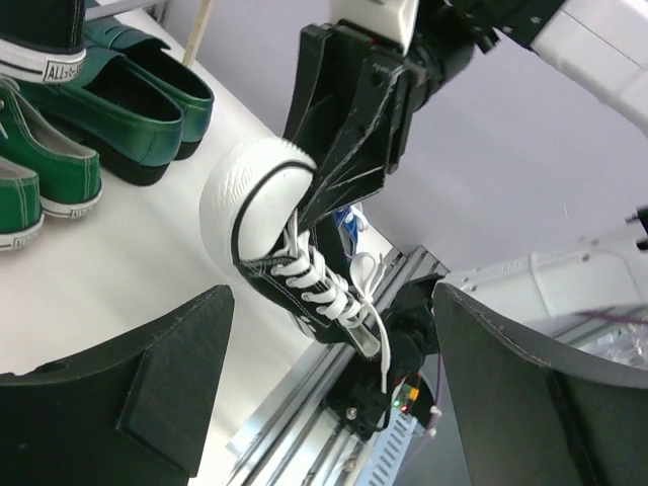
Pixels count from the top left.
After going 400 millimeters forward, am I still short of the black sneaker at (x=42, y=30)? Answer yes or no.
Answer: no
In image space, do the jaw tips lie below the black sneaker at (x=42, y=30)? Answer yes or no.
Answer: Yes.
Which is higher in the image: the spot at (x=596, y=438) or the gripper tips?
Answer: In the image, the gripper tips appear higher than the spot at (x=596, y=438).
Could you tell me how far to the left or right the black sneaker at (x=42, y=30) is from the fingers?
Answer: 7.2 inches to the left, approximately.
